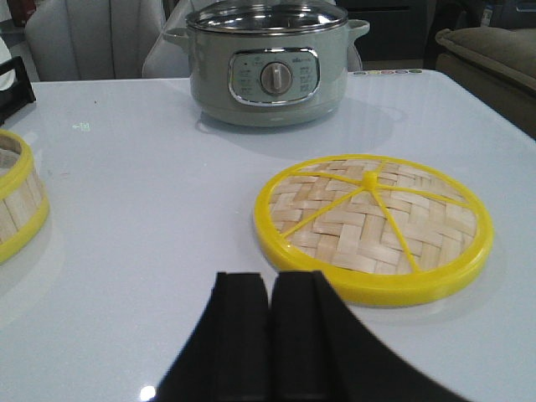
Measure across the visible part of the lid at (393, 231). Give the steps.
Actual size: about 20.5 cm
Edges: (254, 218), (491, 241)
Size in pixels = sqrt((491 - 254)^2 + (241 - 218)^2) = 238 px
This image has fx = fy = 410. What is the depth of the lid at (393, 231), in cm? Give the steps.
Distance from the camera = focal length * actual size / size in pixels = 410 * 20.5 / 238 = 35.3 cm
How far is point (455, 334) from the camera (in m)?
0.295
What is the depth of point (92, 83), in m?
0.821
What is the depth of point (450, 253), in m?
0.335
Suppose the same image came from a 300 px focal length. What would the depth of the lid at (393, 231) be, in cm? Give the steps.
Distance from the camera = focal length * actual size / size in pixels = 300 * 20.5 / 238 = 25.8 cm
